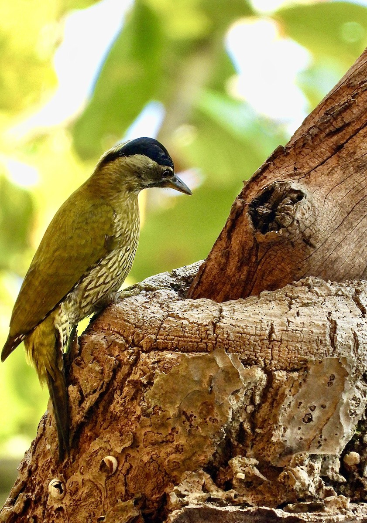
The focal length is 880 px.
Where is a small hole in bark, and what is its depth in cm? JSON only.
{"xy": [275, 207], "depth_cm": 59.8}
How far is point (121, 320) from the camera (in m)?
0.625
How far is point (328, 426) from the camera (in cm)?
56.1
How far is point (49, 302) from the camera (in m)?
0.700
